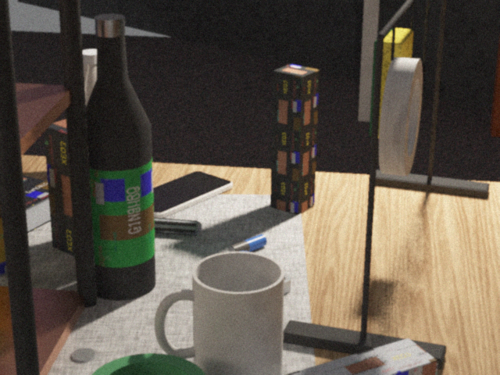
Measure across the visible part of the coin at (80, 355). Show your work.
Real span: about 2.3 cm
Edge pixels: (72, 355), (95, 355)
Span in pixels = 95 - 72 = 23 px
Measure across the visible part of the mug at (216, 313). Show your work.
Real span: about 11.6 cm
Edge pixels: (155, 313), (283, 313)
Span in pixels = 283 - 155 = 128 px
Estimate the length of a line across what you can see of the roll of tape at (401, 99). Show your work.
Real span: about 11.1 cm
Edge pixels: (394, 174), (406, 58)
Span in pixels = sqrt((406 - 394)^2 + (174 - 58)^2) = 117 px
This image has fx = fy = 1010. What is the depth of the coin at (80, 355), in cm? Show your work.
Depth = focal length * real span / span in pixels = 1010 * 2.3 / 23 = 101.0 cm
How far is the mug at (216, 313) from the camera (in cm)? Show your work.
Depth = focal length * real span / span in pixels = 1010 * 11.6 / 128 = 91.5 cm
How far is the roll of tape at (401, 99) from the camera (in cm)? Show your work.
Depth = focal length * real span / span in pixels = 1010 * 11.1 / 117 = 95.8 cm
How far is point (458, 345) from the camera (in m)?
1.01
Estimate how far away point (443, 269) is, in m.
1.17
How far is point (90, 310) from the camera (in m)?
1.07
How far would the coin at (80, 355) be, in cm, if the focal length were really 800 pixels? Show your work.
Depth = focal length * real span / span in pixels = 800 * 2.3 / 23 = 80.0 cm
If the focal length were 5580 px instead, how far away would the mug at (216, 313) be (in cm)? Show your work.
Depth = focal length * real span / span in pixels = 5580 * 11.6 / 128 = 505.7 cm
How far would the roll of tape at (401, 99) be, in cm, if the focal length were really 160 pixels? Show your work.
Depth = focal length * real span / span in pixels = 160 * 11.1 / 117 = 15.2 cm
